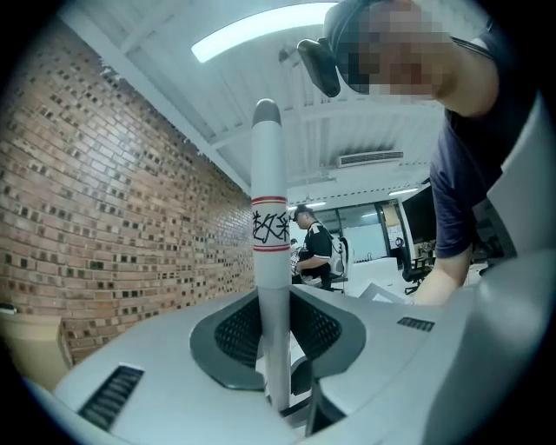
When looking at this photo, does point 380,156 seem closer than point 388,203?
Yes

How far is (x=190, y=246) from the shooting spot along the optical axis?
1.205 m

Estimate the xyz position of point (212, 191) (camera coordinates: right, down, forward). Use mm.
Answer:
(-800, -356, 1662)

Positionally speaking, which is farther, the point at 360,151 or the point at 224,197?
the point at 360,151

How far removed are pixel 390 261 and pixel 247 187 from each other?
4.716 metres

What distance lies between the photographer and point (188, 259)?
114.1 cm

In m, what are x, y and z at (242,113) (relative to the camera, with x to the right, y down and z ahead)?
(-0.392, -1.416, 1.476)

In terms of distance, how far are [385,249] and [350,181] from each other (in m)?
2.917

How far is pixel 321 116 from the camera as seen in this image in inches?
54.94

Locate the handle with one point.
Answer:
[269,217]

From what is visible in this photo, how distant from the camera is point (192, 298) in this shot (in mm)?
1067

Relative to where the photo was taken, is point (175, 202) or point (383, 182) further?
point (383, 182)

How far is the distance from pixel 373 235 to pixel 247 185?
4.659 m

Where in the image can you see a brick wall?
[104, 201]

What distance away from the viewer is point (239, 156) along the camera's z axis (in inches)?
88.20

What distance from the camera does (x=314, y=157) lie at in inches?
95.42

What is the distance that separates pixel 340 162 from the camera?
84.89 inches

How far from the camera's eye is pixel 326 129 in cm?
177.3

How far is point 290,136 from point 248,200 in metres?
1.534
